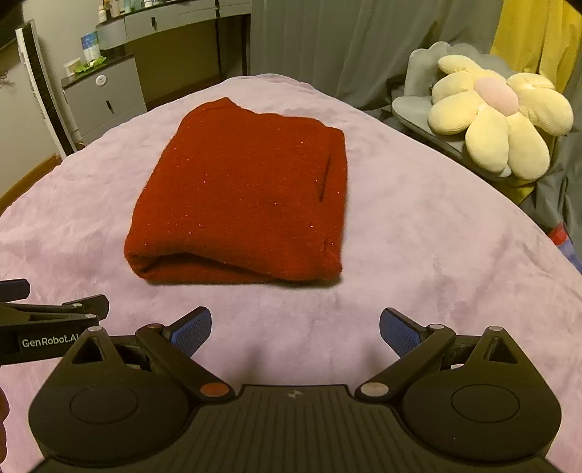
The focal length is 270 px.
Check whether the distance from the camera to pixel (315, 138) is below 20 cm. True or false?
false

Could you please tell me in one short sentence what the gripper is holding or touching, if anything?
The gripper does not appear to be holding or touching anything.

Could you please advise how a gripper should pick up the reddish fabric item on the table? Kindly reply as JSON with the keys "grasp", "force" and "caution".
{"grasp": "pinch a folded edge between the fingers", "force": "gentle but firm enough that the fabric does not slip", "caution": "lift slowly, as the soft fabric may unfold or snag"}

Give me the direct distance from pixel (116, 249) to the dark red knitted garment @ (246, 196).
about 19.1 cm

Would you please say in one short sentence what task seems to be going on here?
The robot seems to be folding or handling a reddish piece of fabric on a table.

